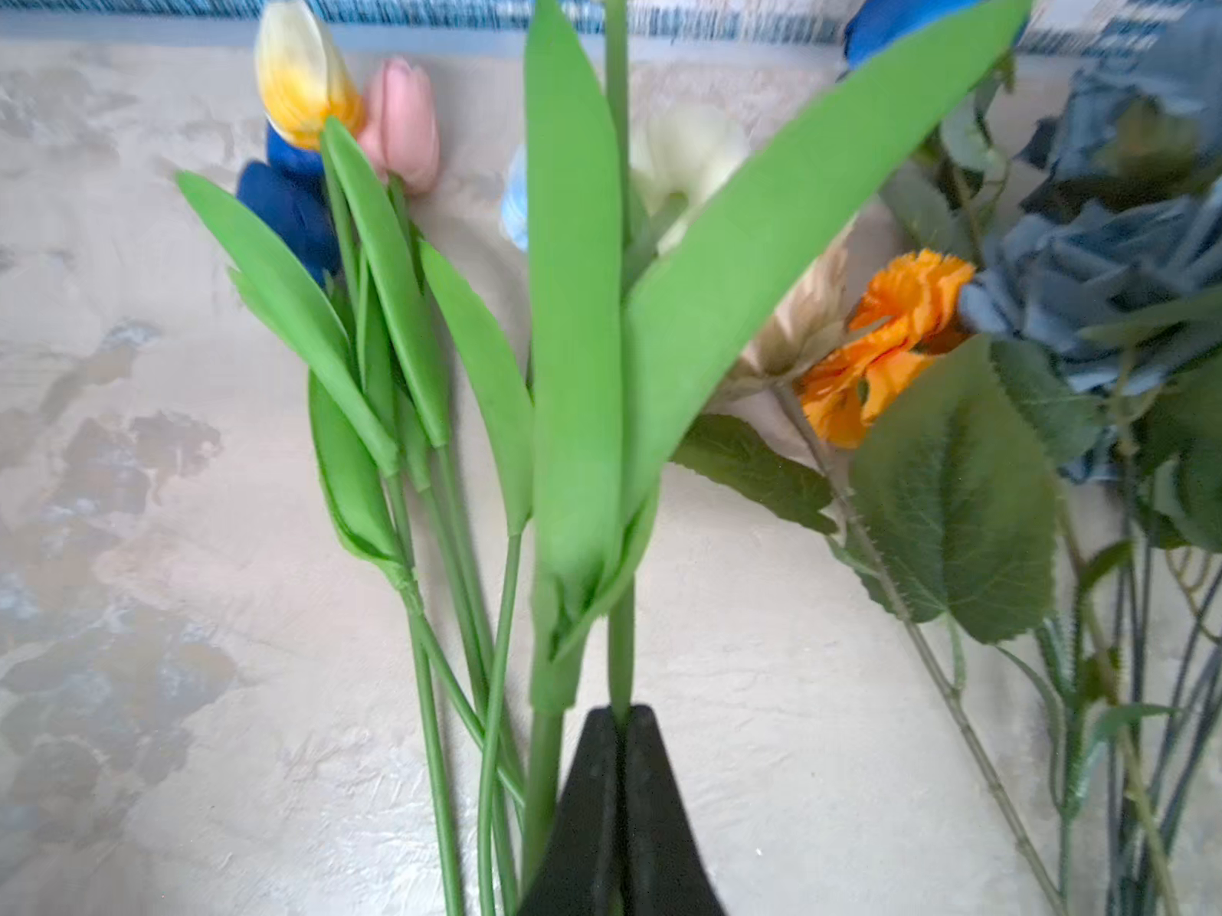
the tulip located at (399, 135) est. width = 2.7 centimetres
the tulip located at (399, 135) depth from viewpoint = 20.6 centimetres
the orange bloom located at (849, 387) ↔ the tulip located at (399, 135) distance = 19.8 centimetres
